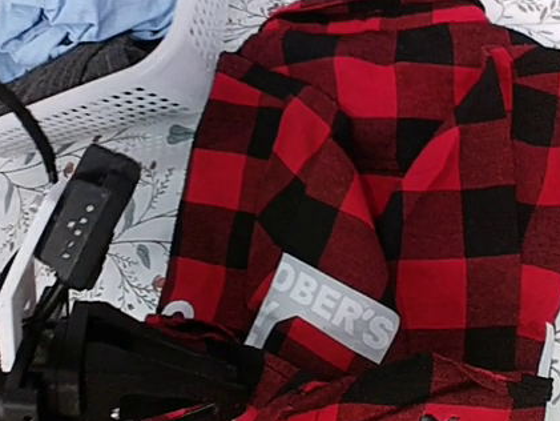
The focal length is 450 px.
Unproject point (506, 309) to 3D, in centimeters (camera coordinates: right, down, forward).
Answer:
(11.7, 5.1, 21.2)

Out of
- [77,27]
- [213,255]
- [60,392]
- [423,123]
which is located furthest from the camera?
[77,27]

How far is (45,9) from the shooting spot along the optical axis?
1.141ft

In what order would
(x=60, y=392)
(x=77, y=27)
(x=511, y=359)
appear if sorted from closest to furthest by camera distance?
(x=60, y=392), (x=511, y=359), (x=77, y=27)

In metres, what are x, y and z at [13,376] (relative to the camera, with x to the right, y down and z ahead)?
(-0.097, 0.061, 0.139)

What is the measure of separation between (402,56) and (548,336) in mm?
188

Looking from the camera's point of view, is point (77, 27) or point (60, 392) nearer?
point (60, 392)

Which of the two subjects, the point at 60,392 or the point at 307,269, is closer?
the point at 60,392

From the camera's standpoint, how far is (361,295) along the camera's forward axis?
0.22m

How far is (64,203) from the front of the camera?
0.15 meters

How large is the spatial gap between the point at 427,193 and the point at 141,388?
17.3 cm

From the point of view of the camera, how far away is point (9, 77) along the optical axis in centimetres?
42.0

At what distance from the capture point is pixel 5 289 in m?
0.15

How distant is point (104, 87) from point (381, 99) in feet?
0.55

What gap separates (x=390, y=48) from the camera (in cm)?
27.9

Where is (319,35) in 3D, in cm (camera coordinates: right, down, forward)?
(2.7, -11.9, 29.3)

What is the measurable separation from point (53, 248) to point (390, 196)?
184 mm

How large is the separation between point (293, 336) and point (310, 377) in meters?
0.03

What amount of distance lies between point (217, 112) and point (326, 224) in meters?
0.13

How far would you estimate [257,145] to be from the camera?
30.2cm

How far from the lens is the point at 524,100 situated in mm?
247

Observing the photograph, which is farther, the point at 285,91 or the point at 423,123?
the point at 285,91

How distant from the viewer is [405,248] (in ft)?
0.78
